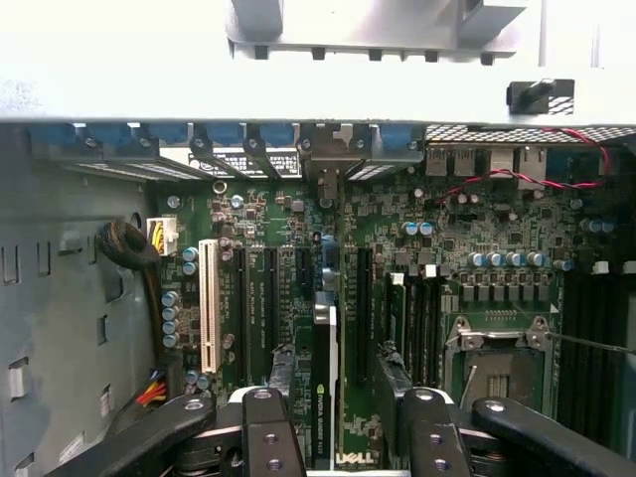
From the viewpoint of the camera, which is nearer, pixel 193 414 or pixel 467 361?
pixel 193 414

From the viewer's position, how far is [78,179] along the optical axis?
0.180 meters

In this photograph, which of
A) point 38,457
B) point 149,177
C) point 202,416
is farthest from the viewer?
point 149,177

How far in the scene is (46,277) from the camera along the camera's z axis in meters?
0.159

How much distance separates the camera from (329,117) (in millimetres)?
108

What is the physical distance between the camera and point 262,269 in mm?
261

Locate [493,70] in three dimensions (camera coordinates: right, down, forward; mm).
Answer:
(50, -49, 109)

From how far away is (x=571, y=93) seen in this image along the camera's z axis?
110mm

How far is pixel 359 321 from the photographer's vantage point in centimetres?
26.4

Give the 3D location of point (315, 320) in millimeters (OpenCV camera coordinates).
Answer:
(-1, 38, 191)

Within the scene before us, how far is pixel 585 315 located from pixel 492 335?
6.9 cm

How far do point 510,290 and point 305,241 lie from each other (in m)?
0.141

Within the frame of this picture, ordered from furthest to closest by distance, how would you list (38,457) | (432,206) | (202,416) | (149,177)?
(432,206) > (149,177) > (38,457) > (202,416)

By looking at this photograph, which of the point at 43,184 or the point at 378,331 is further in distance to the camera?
the point at 378,331

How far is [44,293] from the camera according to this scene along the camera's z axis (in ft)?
0.518

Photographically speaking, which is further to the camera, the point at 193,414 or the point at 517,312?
the point at 517,312

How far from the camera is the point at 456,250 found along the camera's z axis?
0.264m

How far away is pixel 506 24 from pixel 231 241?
0.228 m

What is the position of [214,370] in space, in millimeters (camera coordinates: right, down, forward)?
(-66, 82, 251)

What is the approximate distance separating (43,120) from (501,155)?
0.224 meters

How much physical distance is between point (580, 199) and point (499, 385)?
0.140 meters

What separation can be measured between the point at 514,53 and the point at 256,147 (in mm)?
226

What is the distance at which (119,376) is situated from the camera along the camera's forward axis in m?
0.220
